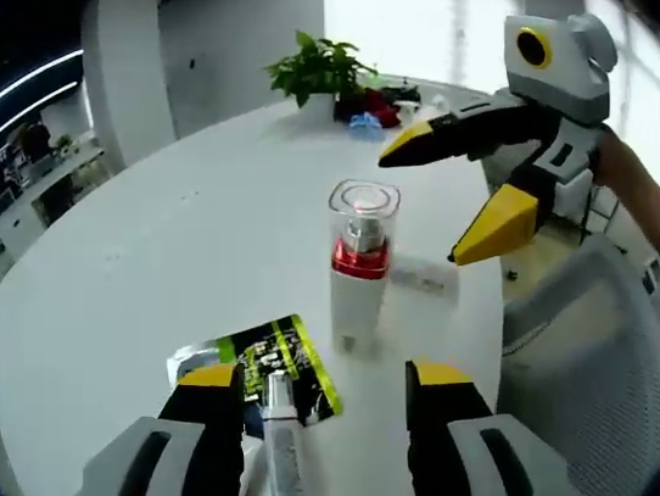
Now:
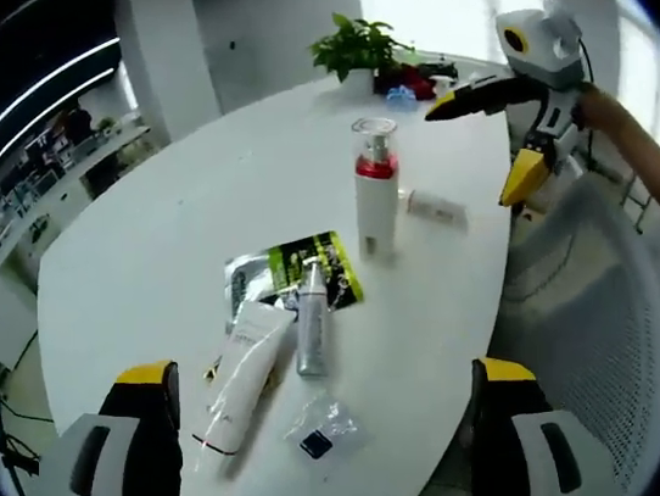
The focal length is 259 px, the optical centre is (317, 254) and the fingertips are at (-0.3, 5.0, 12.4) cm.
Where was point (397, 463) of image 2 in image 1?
out of view
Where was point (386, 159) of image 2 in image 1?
[375, 250]
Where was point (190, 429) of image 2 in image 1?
out of view
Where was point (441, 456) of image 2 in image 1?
out of view
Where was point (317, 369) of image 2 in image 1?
out of view
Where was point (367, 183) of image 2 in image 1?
[347, 281]
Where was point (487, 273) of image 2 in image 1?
[485, 358]
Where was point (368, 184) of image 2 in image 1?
[349, 282]
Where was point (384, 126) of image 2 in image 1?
[377, 203]
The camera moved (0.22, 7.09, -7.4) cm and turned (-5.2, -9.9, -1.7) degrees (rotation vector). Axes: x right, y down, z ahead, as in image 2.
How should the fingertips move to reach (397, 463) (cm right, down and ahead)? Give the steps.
Match in image 1: out of view, so can't triangulate
Depth by eye ≈ 15.7 cm
Right of the camera ≈ 6.8 cm
Down from the camera ≈ 17.7 cm
Offset = (right, down, depth) - fingertips = (6.8, 17.7, 15.7) - (-0.3, 5.0, 12.4) = (7.1, 12.7, 3.3) cm
Is that point where the fingertips would close? no
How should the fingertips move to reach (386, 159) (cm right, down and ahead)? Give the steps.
Match in image 1: (375, 250)
Lens distortion: too large to triangulate
Depth by eye ≈ 21.9 cm
Right of the camera ≈ 6.3 cm
Down from the camera ≈ -8.7 cm
Offset = (right, down, depth) - fingertips = (6.3, -8.7, 21.9) - (-0.3, 5.0, 12.4) = (6.6, -13.7, 9.5) cm
Is that point where the fingertips would close? no
